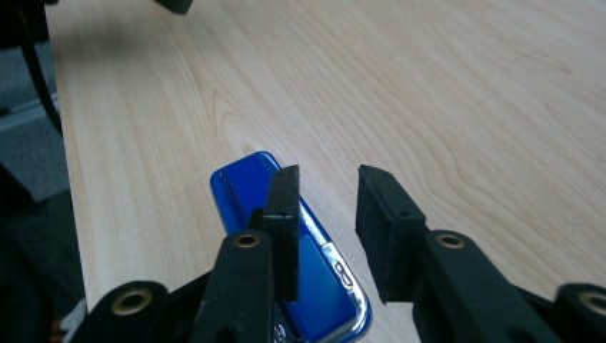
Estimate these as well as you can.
The distance from the camera to the stapler located at (245, 187) is 20.2 centimeters.
Along the camera's viewing axis, the spot at (383, 236) is 7.9 centimeters out.
The spot at (418, 126) has a depth from the camera of 24.4 centimeters.
Measured from the camera, the farther of the spot at (192, 129) and the spot at (500, 172) is the spot at (192, 129).
In the depth comparison of the spot at (392, 115) and the spot at (99, 19), the closer one is the spot at (392, 115).
From the lens, the spot at (320, 325) is about 12.1 centimeters away.
distance from the spot at (192, 129) to the stapler located at (245, 187) is roughly 8.5 centimeters
